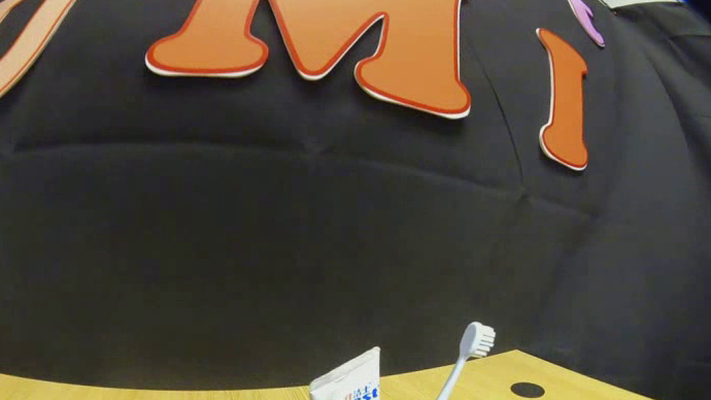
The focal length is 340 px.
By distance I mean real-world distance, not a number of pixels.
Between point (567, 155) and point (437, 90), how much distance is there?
1.029ft

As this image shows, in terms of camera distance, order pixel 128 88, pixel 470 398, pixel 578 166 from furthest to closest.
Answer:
pixel 578 166 > pixel 470 398 > pixel 128 88

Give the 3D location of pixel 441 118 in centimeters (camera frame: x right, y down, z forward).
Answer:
(11.2, -12.6, 41.4)

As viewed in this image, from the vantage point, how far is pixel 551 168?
51.1 cm

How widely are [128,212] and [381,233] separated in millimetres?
289

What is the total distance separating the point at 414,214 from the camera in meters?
0.418

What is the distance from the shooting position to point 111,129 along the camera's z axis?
0.264 m

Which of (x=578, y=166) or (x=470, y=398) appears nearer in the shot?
(x=470, y=398)

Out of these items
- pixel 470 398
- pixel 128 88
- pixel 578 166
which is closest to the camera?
pixel 128 88

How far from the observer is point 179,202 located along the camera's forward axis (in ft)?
0.987

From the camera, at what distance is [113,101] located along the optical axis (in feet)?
0.858

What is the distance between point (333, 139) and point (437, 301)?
0.293 metres

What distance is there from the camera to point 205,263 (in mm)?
316

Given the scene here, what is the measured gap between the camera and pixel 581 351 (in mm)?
603

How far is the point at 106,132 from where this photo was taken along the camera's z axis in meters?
0.262

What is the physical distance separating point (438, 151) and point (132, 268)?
393 mm

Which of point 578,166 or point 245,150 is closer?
point 245,150

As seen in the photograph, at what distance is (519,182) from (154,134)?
1.629 ft

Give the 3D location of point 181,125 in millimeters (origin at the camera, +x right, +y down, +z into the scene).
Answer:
(-168, -95, 294)

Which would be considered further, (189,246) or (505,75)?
(505,75)

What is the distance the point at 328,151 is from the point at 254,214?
11.1 centimetres

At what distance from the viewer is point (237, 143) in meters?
0.319

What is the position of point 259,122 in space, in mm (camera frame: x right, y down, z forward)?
(-96, -95, 325)
